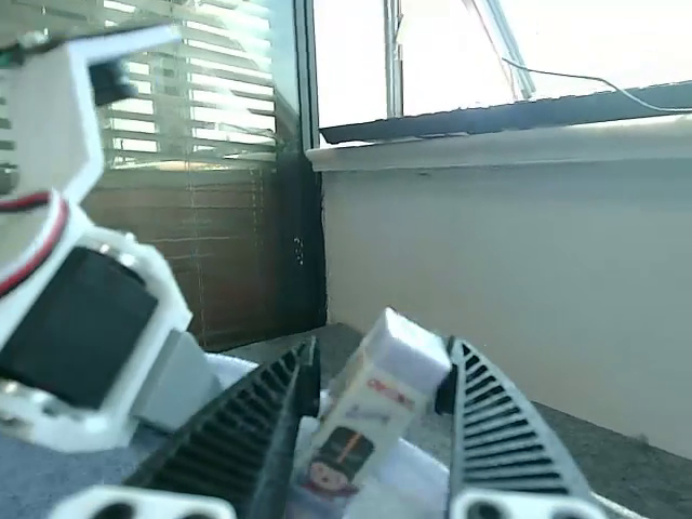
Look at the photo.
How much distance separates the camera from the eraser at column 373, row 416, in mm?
Approx. 113 millimetres.

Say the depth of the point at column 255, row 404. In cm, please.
Approx. 10.2 centimetres.

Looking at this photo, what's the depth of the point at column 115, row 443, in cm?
Approx. 11.3 centimetres.

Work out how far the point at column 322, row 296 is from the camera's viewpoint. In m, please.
Approx. 0.757 metres.

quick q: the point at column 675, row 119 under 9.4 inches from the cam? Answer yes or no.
No.

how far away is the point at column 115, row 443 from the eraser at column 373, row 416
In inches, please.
Approx. 2.4 inches.

